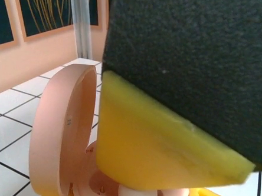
In terms of depth, which comes first from the camera: the surface at <197, 193> or the surface at <17, 110>?
Answer: Pretty sure it's the surface at <197, 193>.
What's the as-the-crow-flies distance from the surface at <197, 193> to the surface at <17, 147> (meters)?
Answer: It comes to 0.398 m.
Distance of the surface at <17, 147> from the lens (meters)?
Answer: It's about 0.401 m away.
